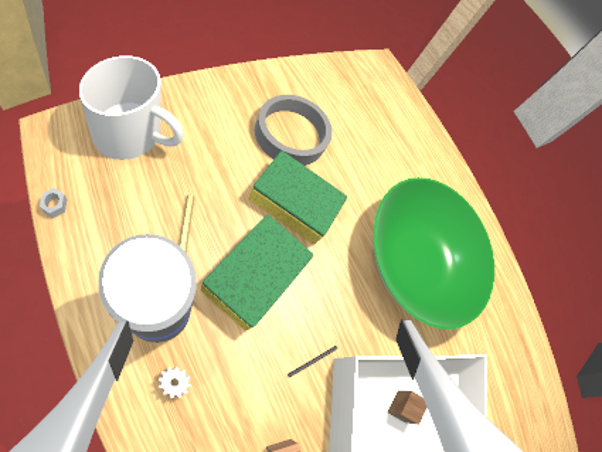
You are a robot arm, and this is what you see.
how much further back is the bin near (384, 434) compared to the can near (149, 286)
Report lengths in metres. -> 0.128 meters
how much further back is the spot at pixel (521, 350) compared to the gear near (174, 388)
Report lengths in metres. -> 0.163 meters
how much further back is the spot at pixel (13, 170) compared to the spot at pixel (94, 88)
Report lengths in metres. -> 0.616 meters
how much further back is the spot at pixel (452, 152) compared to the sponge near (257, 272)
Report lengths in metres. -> 0.207 meters
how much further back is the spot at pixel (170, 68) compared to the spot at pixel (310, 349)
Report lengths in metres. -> 0.929 meters
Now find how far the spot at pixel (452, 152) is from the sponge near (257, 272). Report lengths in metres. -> 0.383 meters
